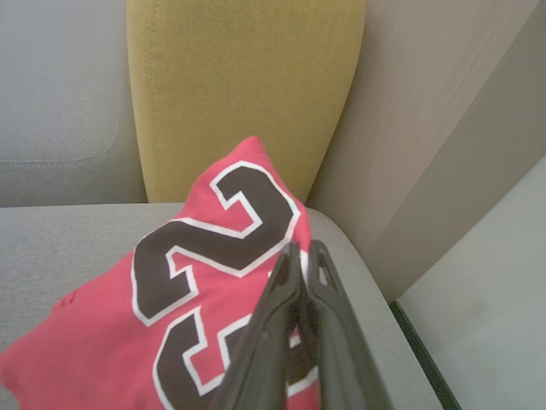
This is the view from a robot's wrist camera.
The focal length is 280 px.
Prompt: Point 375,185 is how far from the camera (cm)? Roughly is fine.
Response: 41

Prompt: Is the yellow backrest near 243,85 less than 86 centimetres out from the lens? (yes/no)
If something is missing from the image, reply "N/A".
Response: Yes

